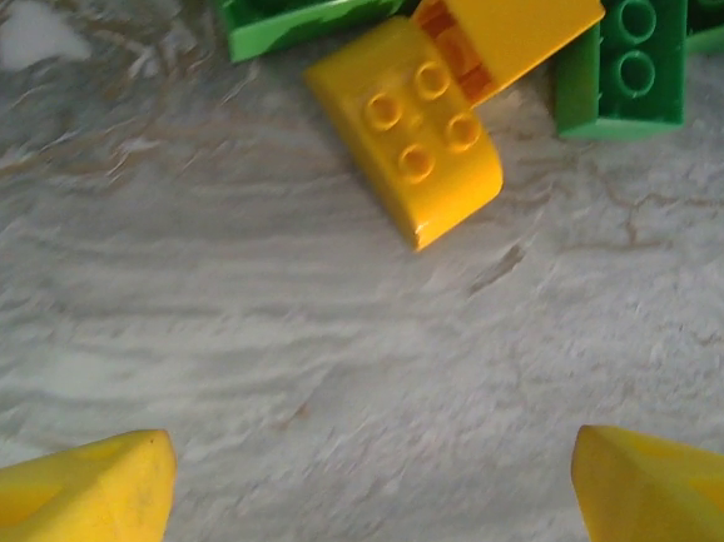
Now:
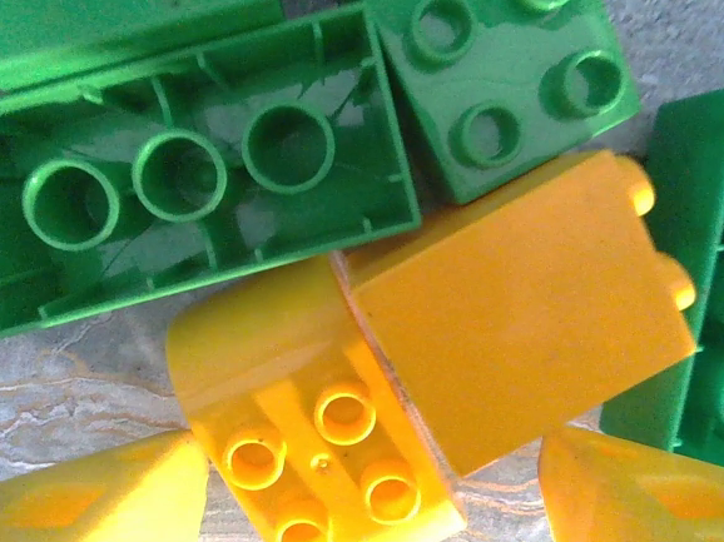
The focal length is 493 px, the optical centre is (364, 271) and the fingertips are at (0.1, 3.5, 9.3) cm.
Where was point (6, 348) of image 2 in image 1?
[187, 102]
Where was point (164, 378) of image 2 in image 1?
[294, 117]
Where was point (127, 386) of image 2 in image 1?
[270, 124]
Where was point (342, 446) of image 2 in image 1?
[430, 105]
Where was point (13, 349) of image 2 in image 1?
[191, 103]
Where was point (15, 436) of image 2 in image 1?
[194, 166]
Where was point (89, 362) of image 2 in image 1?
[244, 110]
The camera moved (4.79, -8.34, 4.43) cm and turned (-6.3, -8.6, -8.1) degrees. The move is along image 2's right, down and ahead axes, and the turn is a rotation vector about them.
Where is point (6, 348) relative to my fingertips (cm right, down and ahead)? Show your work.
Same point in image 1: (187, 102)
Lens distortion: small
With the camera's turn undone = (187, 102) rotated by (6.3, 8.6, 8.1) degrees = (290, 28)
Parallax in y = 28 - 348 = -320 px
Pixels from centre = 28 - 271 = -243 px
Depth = (focal length * move down - pixels from centre * move ahead) / parallax = (493 * (-8.34) - (-243) * 4.43) / (-320) = (-4111.62 - (-1076.49)) / (-320) = -3035.13 / (-320) = 9.5 cm
Right of the camera = (x - centre x) * depth / focal length = (6 - 364) * 9.5 / 493 = -6.9 cm
Down from the camera = (y - centre y) * depth / focal length = (348 - 271) * 9.5 / 493 = 1.5 cm
Offset = (right, down, depth) - fingertips = (-6.9, 1.5, 9.5) - (0.1, 3.5, 9.3) = (-7.0, -2.0, 0.2) cm
Between the fingers? no
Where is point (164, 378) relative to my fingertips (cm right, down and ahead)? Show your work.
Same point in image 1: (294, 117)
Lens distortion: small
With the camera's turn undone = (294, 117) rotated by (6.3, 8.6, 8.1) degrees = (394, 53)
Parallax in y = 53 - 378 = -325 px
Pixels from centre = 53 - 271 = -218 px
Depth = (focal length * move down - pixels from centre * move ahead) / parallax = (493 * (-8.34) - (-218) * 4.43) / (-325) = (-4111.62 - (-965.74)) / (-325) = -3145.88 / (-325) = 9.7 cm
Right of the camera = (x - centre x) * depth / focal length = (164 - 364) * 9.7 / 493 = -3.9 cm
Down from the camera = (y - centre y) * depth / focal length = (378 - 271) * 9.7 / 493 = 2.1 cm
Offset = (right, down, depth) - fingertips = (-3.9, 2.1, 9.7) - (0.1, 3.5, 9.3) = (-4.0, -1.4, 0.4) cm
Between the fingers? maybe
